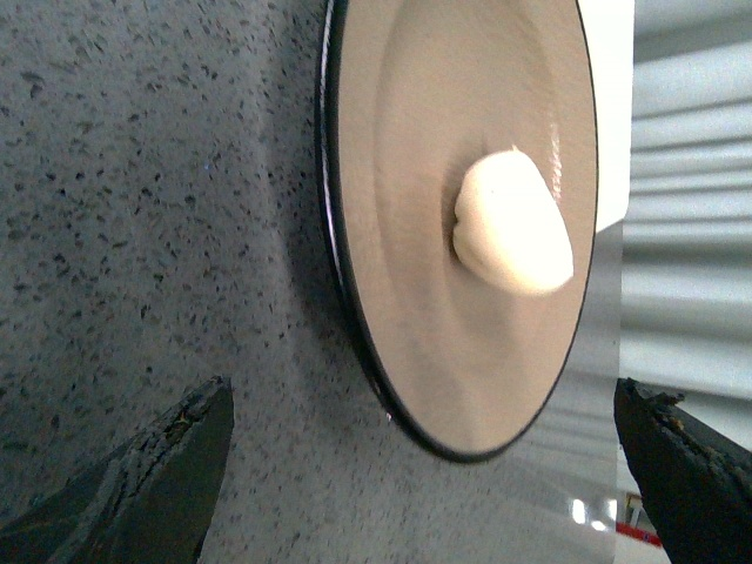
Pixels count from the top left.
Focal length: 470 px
Input: Lining up with the beige plate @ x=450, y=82 — what's the left/right and up/down move for the gripper? Answer in mm.
Output: 23 to the right and 46 up
Input: camera to the beige plate distance pls
Answer in mm. Digits only.
Output: 196
